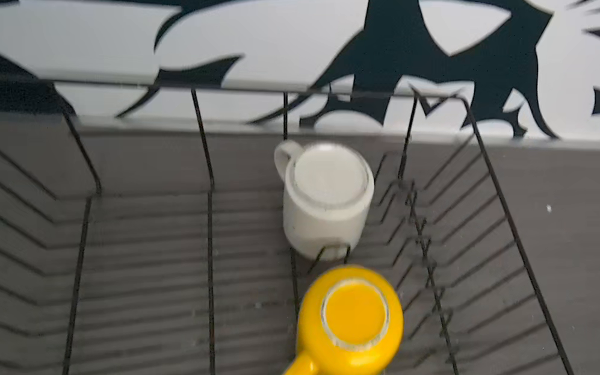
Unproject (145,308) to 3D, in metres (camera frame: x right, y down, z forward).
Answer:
(-0.139, 0.108, 0.406)

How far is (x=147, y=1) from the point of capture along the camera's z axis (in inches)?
18.21

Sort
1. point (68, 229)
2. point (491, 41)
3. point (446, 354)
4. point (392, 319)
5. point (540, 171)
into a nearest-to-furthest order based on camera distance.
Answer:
point (392, 319), point (446, 354), point (68, 229), point (491, 41), point (540, 171)

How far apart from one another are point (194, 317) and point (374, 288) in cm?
19.1

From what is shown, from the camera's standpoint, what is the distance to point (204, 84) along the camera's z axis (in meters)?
0.536

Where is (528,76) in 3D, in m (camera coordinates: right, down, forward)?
(0.326, -0.149, 0.536)

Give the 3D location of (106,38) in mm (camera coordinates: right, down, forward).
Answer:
(-194, -143, 492)

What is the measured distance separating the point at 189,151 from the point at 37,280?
19.4 cm

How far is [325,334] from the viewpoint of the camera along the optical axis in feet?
0.907

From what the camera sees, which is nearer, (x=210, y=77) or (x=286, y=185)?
(x=286, y=185)

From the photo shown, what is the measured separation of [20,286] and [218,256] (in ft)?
0.542

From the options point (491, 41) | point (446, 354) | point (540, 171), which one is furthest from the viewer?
point (540, 171)

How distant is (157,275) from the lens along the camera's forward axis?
42.7 centimetres

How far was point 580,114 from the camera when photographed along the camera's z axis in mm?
590

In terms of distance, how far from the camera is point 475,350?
39.9cm

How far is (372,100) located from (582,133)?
0.386 meters

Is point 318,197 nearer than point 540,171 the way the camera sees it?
Yes

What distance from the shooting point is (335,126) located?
1.894ft

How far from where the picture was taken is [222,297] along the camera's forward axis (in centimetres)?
41.7

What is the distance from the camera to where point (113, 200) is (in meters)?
0.477

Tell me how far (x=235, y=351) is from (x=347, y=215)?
0.160m

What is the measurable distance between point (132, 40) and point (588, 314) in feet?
1.996

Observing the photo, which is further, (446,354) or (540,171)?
(540,171)
